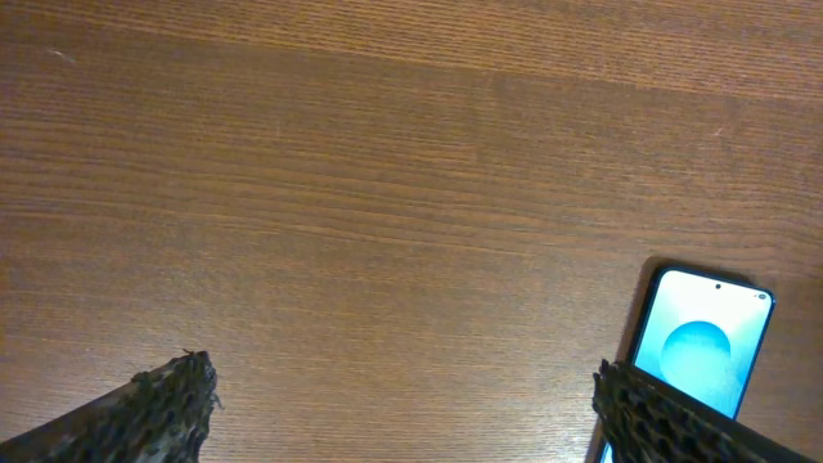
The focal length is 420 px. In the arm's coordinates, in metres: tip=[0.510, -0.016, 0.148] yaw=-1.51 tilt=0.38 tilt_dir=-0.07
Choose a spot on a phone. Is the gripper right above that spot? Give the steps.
Phone: at (707, 313)
Where the gripper would land: (397, 268)
Gap right in the picture ≈ 0.192 m
Gap up in the picture ≈ -0.028 m
Picture right, in the arm's axes = (cos(yaw), sin(yaw)) = (cos(-1.51), sin(-1.51)) = (0.061, -0.998)
Picture up, in the arm's axes = (-sin(yaw), cos(yaw)) = (0.998, 0.061)
Move = gap right × picture right + gap up × picture up = 0.192 × (0.061, -0.998) + (-0.028) × (0.998, 0.061) = (-0.016, -0.193) m
Target = tip + move = (0.510, -0.016) + (-0.016, -0.193) = (0.494, -0.209) m
Distance to move = √((-0.016)² + (-0.193)²) = 0.194 m
Lined up (within 0.02 m)? 0.194 ≥ 0.02, so no
